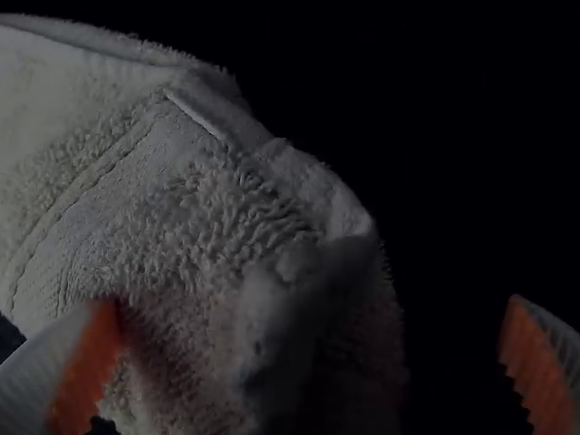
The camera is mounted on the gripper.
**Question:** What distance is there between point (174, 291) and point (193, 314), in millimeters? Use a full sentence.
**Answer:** Going straight from point (174, 291) to point (193, 314) covers 7 millimeters.

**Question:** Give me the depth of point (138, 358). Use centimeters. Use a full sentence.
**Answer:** Point (138, 358) sits 11.9 centimeters from the camera.

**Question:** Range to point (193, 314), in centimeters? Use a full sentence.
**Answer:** Measured from the camera, point (193, 314) is 11.6 centimeters away.

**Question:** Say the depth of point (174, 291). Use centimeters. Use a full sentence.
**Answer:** Seen from the camera, point (174, 291) lies at a depth of 11.8 centimeters.

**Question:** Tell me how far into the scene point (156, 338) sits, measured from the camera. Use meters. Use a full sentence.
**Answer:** The distance between the lens and point (156, 338) is 0.118 meters.

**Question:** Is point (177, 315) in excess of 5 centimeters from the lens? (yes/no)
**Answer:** yes

